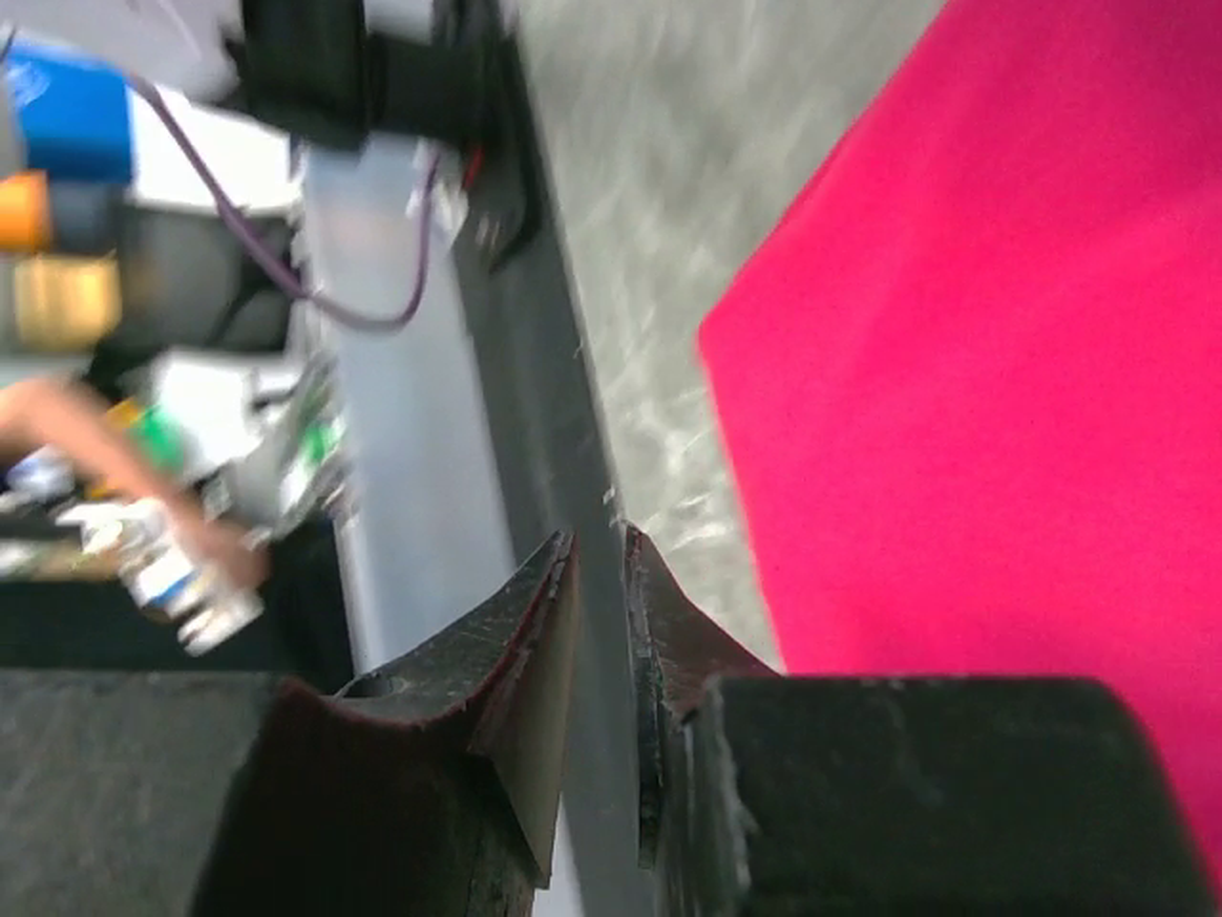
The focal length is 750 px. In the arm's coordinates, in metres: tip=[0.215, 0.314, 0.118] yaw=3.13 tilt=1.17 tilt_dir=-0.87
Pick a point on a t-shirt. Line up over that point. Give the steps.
T-shirt: pixel (993, 383)
Spot straight below the gripper: (947, 498)
Offset right in the picture ≈ 0.019 m
Offset up in the picture ≈ 0.032 m
Picture right, in the arm's axes = (cos(yaw), sin(yaw)) = (cos(3.13), sin(3.13)) = (-1.000, 0.012)
Picture up, in the arm's axes = (-sin(yaw), cos(yaw)) = (-0.012, -1.000)
Move = offset right × picture right + offset up × picture up = 0.019 × (-1.000, 0.012) + 0.032 × (-0.012, -1.000) = (-0.019, -0.032) m
Goal = tip + move = (0.215, 0.314) + (-0.019, -0.032) = (0.196, 0.282) m
Distance to move = √((-0.019)² + (-0.032)²) = 0.037 m
Lined up to begin with (within 0.02 m)? 0.037 ≥ 0.02, so no
